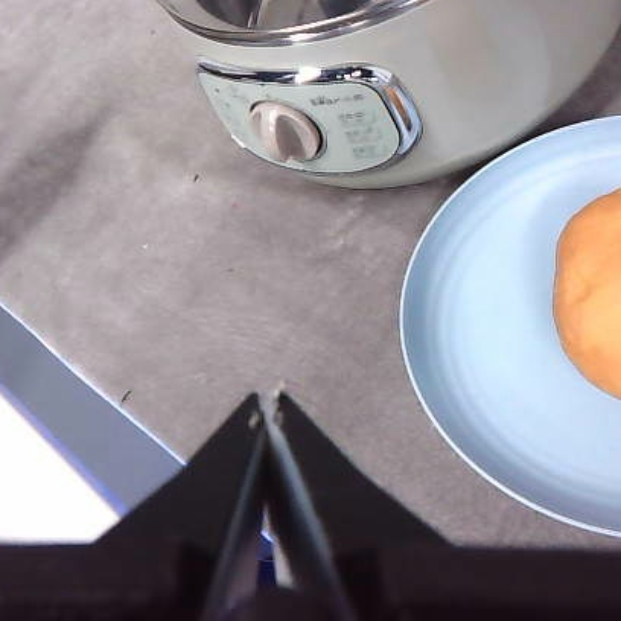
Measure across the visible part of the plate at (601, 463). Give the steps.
True size ≈ 19.0 cm
Edge pixels: (571, 127), (571, 522)
Apparent size = 522 − 127 = 395 px
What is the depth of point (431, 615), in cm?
5.3
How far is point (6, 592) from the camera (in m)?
0.053
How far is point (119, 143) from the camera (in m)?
0.526
